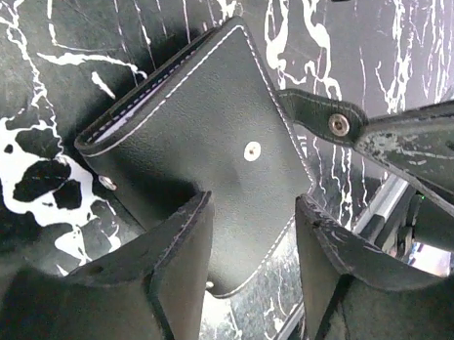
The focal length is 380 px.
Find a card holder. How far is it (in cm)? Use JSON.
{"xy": [204, 125], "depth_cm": 14.4}
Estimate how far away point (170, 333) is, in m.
0.077
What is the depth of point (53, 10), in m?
0.109
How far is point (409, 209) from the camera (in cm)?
42.7
